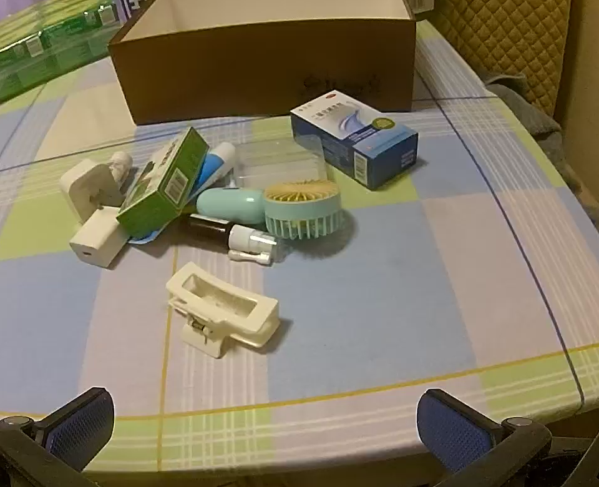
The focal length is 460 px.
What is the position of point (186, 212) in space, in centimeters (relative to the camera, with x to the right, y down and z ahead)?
(-10.2, -2.9, 41.9)

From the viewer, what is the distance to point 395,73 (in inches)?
19.28

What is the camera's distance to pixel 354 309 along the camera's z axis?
13.62 inches

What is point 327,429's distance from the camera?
0.284 metres

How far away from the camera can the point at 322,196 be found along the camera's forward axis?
1.194ft

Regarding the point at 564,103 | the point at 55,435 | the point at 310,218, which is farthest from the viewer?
the point at 564,103

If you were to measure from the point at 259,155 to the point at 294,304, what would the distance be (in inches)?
7.52

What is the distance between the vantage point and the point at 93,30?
2.242 feet

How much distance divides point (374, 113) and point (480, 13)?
0.604 m

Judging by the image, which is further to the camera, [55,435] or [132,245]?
[132,245]

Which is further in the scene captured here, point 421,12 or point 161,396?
point 421,12

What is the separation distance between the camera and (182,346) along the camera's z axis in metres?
0.334

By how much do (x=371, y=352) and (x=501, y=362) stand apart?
0.313ft

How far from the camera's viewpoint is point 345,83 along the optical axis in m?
0.505

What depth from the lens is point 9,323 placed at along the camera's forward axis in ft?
1.184

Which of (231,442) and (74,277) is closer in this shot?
(231,442)

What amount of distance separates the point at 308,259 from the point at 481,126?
0.279m

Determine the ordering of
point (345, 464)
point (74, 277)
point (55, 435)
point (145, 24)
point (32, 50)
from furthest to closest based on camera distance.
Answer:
point (32, 50)
point (145, 24)
point (74, 277)
point (345, 464)
point (55, 435)

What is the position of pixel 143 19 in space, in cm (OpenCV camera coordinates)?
(-20.6, -31.1, 56.1)

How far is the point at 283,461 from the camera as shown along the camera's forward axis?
0.891 ft

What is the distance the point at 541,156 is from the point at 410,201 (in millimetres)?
179

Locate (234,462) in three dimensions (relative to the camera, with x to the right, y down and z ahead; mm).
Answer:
(-40, 138, 271)
